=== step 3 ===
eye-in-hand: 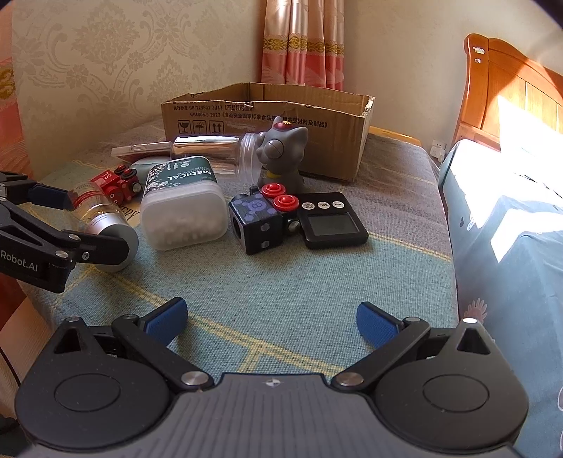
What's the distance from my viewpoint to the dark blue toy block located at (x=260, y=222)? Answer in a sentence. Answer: I'd estimate 181 millimeters.
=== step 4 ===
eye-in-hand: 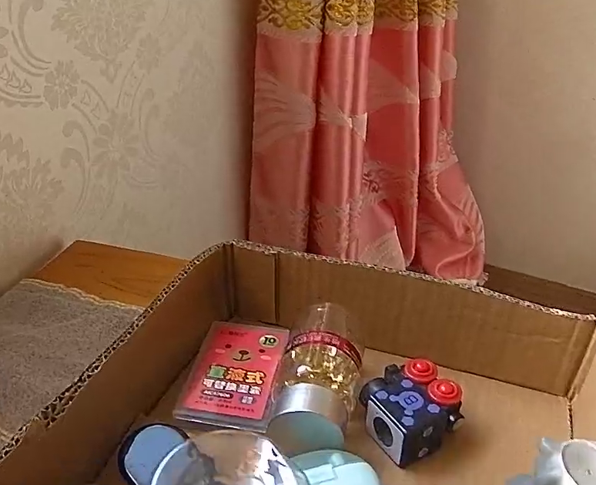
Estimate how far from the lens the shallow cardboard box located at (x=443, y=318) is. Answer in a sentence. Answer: It's 351 millimeters away.
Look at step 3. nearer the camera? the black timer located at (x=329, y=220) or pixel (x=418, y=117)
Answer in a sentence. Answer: It looks like the black timer located at (x=329, y=220) is nearer.
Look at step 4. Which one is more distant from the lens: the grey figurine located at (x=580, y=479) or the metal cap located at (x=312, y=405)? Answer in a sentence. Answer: The metal cap lies farther out.
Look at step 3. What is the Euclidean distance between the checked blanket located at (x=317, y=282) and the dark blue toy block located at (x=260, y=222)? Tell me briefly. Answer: About 56 millimeters apart.
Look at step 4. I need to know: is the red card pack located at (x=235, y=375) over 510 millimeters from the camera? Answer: No
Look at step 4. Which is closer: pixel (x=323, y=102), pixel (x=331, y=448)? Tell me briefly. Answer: Pixel (x=331, y=448), it seems.
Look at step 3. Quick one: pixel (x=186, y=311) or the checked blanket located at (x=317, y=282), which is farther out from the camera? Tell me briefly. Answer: Farther: the checked blanket located at (x=317, y=282)
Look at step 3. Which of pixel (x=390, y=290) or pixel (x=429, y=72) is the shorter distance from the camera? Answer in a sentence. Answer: The nearer one is pixel (x=390, y=290).
